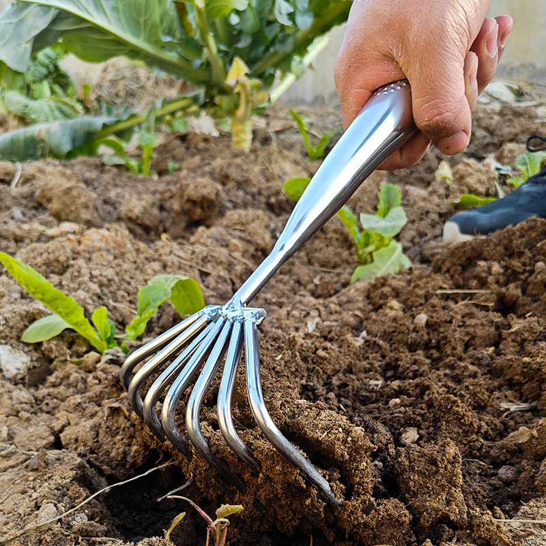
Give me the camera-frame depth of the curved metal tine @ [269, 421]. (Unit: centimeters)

33

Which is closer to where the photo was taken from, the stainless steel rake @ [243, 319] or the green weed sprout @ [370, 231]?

stainless steel rake

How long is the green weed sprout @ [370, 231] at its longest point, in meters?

0.10

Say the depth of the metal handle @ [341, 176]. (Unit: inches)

15

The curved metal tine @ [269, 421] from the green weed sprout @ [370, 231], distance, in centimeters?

24

